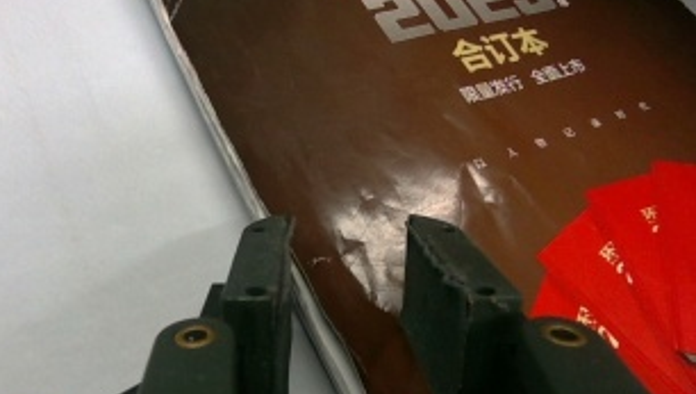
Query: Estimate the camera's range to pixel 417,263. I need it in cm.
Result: 9.3
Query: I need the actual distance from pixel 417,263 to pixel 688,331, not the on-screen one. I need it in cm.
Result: 9.1
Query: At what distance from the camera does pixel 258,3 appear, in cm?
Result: 17.0
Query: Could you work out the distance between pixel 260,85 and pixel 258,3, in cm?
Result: 4.3
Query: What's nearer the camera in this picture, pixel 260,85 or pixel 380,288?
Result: pixel 380,288
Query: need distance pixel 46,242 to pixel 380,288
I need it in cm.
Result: 8.8
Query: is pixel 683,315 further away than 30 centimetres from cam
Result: No
